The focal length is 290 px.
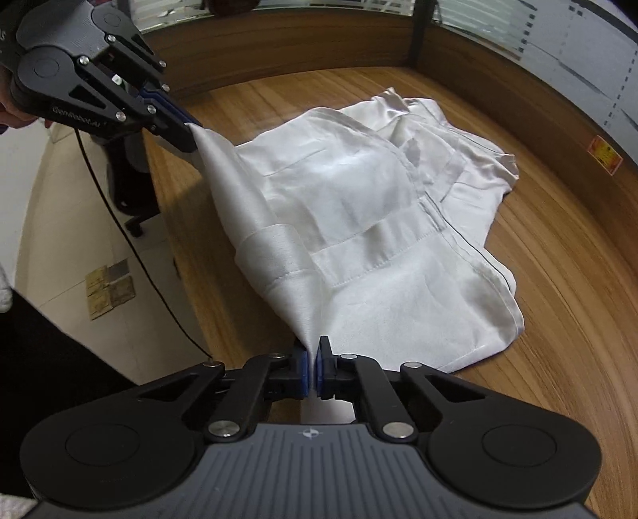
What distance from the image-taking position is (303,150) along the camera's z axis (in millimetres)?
302

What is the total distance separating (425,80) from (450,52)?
9.3cm

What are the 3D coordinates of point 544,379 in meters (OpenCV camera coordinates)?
(0.220, 0.103, 0.199)

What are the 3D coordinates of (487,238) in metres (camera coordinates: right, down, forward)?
(0.192, -0.034, 0.281)

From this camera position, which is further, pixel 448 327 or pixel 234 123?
pixel 234 123

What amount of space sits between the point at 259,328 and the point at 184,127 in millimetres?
169

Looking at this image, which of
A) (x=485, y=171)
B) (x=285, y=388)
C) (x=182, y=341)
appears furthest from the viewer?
(x=182, y=341)

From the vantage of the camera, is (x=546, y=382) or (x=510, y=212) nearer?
(x=546, y=382)

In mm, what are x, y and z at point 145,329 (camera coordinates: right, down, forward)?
(-573, 208, 902)

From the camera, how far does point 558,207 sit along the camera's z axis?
32.5cm

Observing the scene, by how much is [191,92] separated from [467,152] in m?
0.433

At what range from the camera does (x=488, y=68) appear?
396 mm

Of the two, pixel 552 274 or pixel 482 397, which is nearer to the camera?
pixel 482 397

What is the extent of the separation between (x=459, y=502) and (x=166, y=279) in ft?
3.654

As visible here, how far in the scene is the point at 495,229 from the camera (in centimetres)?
28.9

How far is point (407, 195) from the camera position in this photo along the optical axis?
277 mm

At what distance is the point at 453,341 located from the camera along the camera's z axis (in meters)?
0.210

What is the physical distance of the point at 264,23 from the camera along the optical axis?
35.6cm

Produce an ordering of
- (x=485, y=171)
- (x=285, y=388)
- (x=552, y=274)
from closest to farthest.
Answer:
(x=285, y=388), (x=552, y=274), (x=485, y=171)

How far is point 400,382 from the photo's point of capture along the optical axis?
83 mm

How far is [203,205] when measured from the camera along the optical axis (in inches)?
11.01

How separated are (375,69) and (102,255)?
1.216 m

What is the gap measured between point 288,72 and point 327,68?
0.084 meters
